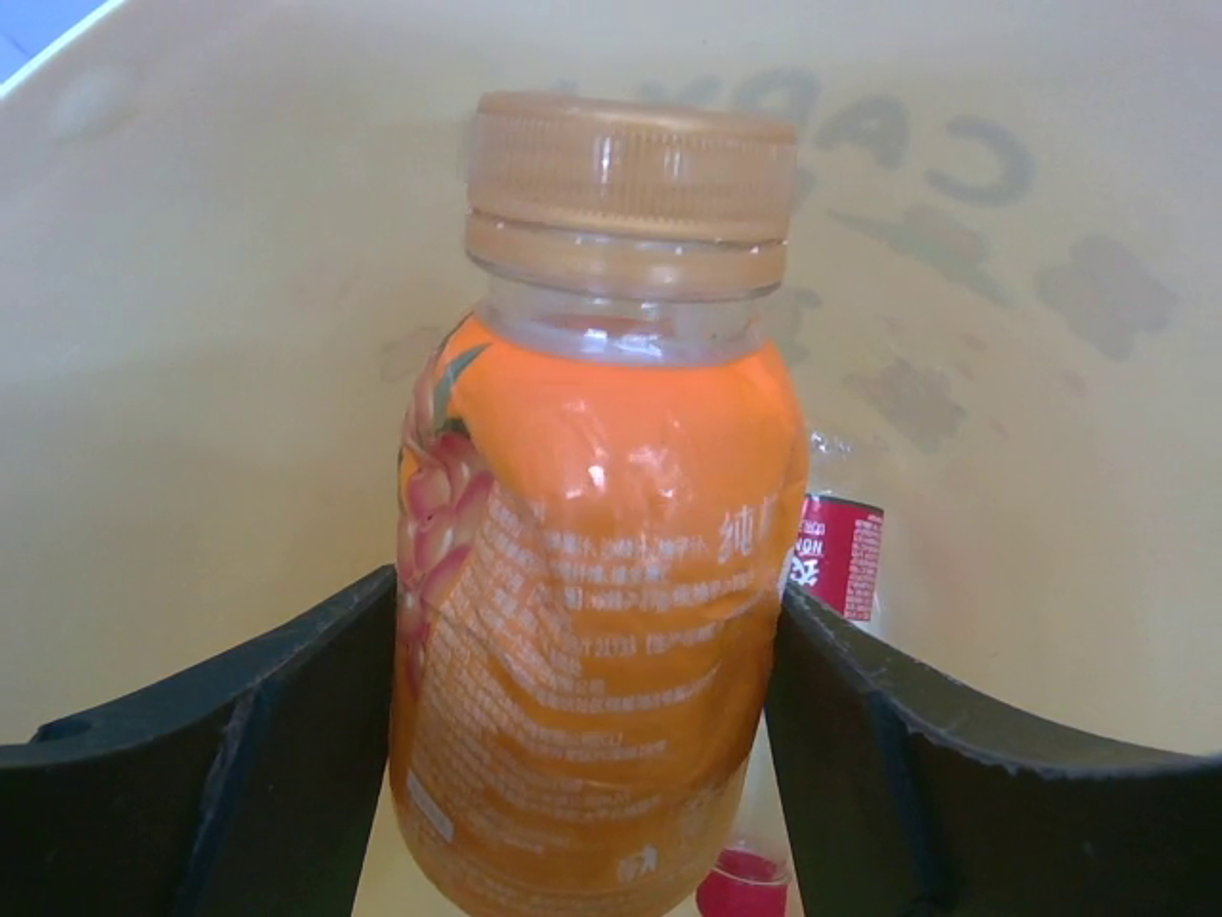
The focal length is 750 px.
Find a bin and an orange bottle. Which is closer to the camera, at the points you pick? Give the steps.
Bin: at (235, 272), depth ~ 12.8 cm
Orange bottle: at (604, 449), depth ~ 9.1 cm
Compare the depths: 9.1 < 12.8
Answer: orange bottle
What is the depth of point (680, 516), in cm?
9.4
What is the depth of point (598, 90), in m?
0.134
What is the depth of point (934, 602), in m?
0.271
